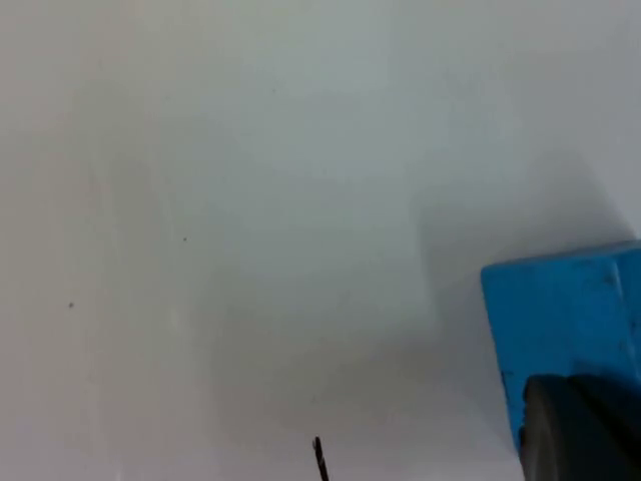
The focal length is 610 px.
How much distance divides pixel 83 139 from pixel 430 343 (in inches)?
3.75

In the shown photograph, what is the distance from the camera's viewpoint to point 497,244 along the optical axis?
0.16 meters

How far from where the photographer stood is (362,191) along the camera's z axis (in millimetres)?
154

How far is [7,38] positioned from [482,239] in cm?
12.3

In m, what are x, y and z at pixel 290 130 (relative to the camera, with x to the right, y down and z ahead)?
(-0.008, -0.030, 0.152)

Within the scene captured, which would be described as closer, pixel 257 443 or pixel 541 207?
pixel 257 443

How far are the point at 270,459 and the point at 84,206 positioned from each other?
71mm

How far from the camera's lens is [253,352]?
0.470 ft

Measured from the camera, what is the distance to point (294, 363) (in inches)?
5.71

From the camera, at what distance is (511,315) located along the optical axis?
0.457ft

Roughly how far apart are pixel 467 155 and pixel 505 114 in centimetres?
1.6

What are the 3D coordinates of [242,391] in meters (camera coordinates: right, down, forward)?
(-0.019, 0.032, 0.142)

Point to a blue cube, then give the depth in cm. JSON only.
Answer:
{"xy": [560, 336], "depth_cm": 12.2}

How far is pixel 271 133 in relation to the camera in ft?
0.49

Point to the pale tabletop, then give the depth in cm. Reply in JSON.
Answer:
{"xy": [250, 200], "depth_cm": 14.7}

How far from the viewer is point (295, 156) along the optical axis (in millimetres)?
151

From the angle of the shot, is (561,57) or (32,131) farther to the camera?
(561,57)

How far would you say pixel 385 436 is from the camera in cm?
14.7
